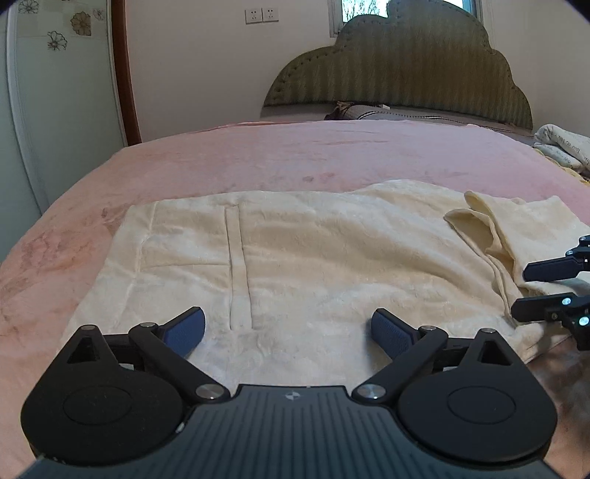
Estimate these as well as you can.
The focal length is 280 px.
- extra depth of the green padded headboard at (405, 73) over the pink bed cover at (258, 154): 780 mm
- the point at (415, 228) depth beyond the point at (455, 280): 33 mm
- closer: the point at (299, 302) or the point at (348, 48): the point at (299, 302)
